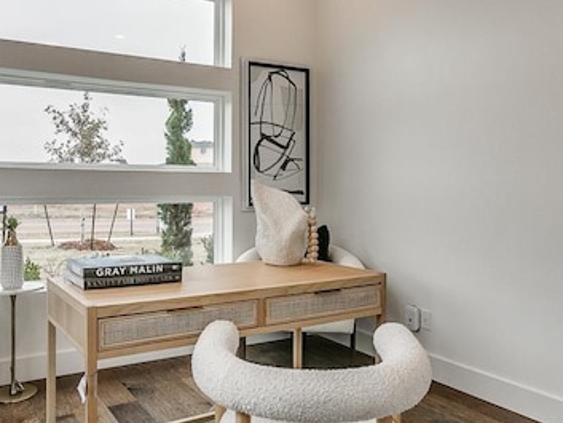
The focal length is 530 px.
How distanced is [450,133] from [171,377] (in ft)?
6.86

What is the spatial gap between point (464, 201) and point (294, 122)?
4.54 feet

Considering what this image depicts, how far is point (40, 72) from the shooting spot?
291 centimetres

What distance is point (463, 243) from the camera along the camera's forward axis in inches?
119

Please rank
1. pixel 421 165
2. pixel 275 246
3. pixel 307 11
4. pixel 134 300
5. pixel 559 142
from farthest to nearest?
1. pixel 307 11
2. pixel 421 165
3. pixel 559 142
4. pixel 275 246
5. pixel 134 300

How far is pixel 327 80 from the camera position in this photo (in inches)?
154

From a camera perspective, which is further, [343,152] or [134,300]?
[343,152]

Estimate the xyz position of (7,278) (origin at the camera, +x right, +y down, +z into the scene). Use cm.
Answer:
(-142, 35, 264)

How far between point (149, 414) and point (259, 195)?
1231 millimetres

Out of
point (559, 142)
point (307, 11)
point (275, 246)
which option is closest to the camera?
point (275, 246)

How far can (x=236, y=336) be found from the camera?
4.57 feet

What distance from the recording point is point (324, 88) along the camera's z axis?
3.93m

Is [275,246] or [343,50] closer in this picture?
[275,246]

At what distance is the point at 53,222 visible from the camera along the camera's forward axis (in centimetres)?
303

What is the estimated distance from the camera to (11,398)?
261cm

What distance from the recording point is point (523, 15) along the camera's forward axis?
2.71 m

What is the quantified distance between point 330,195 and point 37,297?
2084 millimetres

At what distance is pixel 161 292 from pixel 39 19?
7.28 feet

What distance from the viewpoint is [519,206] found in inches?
108

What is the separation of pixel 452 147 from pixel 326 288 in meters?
1.55

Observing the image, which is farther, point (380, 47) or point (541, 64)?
point (380, 47)

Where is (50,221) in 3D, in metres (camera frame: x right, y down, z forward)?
(-1.36, 0.06, 3.02)

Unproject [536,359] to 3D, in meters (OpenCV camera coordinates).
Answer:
(1.21, 0.71, 2.72)
